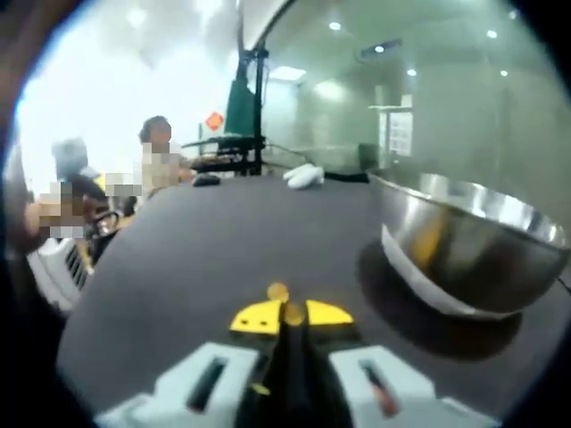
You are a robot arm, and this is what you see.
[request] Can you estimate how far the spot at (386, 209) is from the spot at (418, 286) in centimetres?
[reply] 5.4 cm.
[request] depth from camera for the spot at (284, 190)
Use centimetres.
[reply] 49.3 cm.
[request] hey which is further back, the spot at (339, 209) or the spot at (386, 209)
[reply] The spot at (339, 209).
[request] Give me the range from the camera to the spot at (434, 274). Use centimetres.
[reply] 7.3 cm.
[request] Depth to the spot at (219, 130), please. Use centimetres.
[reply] 315.8 cm.
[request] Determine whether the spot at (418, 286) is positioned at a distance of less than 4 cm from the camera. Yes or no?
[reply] No.
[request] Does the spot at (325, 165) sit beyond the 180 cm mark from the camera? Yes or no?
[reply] No.
